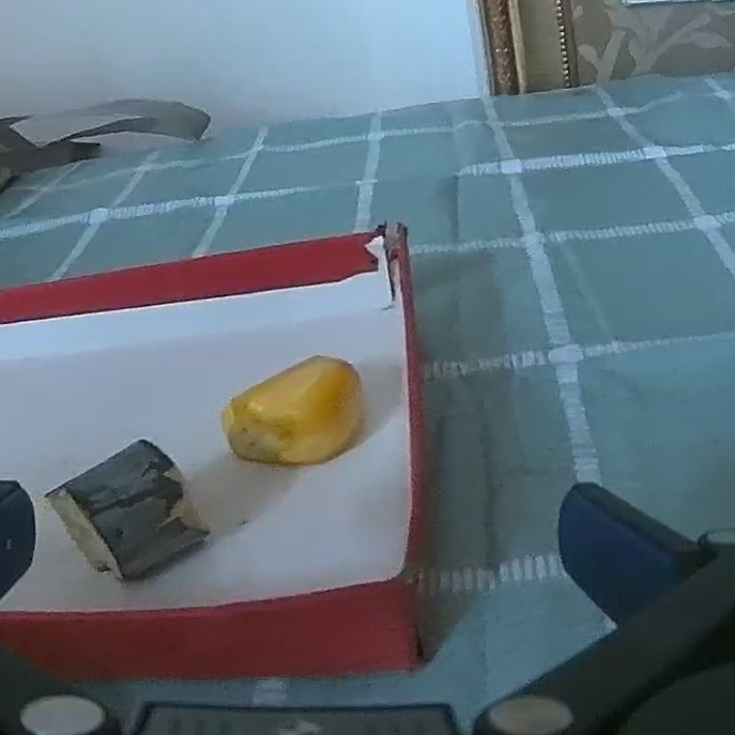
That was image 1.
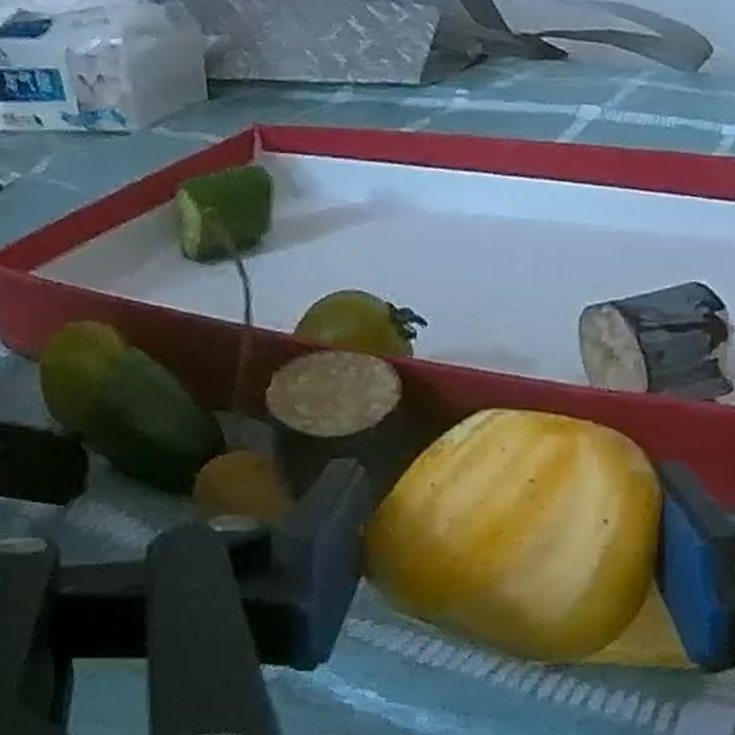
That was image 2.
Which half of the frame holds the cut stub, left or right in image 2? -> right
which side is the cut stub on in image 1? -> left
